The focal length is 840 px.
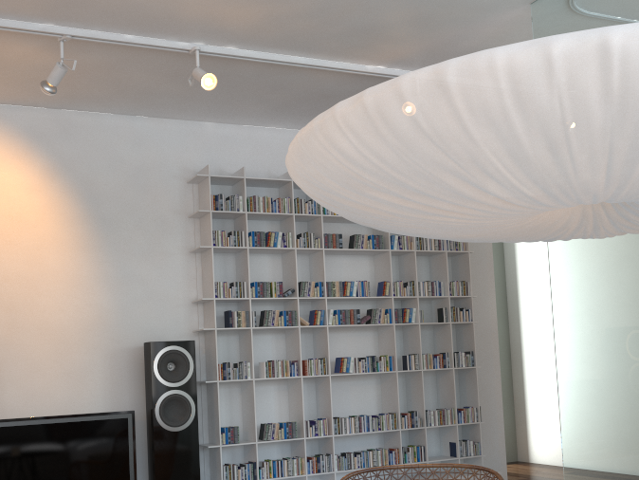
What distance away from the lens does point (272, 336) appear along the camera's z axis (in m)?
5.61

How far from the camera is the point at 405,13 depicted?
4108 mm

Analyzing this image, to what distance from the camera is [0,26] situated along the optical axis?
12.9 feet

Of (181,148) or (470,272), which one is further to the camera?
(470,272)

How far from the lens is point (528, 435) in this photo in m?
8.89

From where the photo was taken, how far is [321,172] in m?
1.88

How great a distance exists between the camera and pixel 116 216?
17.3 ft

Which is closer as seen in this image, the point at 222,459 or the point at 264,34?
the point at 264,34

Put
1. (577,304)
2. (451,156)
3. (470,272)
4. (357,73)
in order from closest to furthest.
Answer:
(451,156) → (577,304) → (357,73) → (470,272)

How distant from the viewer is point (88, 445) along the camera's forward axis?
4792mm

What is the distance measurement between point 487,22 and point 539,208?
2635 mm

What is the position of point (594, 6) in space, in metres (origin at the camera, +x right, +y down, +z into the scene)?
(1.18, -1.00, 3.68)

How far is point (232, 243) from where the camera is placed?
537 cm

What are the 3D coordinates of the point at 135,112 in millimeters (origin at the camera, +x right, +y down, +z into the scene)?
(-1163, -799, 5373)

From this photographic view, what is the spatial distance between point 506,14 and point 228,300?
2.39 meters

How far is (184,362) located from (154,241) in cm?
85

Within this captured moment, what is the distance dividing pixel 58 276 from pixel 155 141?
1.07 meters

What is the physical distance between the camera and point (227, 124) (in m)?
5.71

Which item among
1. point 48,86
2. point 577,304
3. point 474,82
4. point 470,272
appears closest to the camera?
point 474,82

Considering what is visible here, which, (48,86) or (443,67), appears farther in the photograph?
(48,86)

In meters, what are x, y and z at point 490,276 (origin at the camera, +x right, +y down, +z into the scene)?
(1.32, 0.28, 6.47)

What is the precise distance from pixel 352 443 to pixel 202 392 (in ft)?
3.77

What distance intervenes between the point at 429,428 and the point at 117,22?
11.7ft
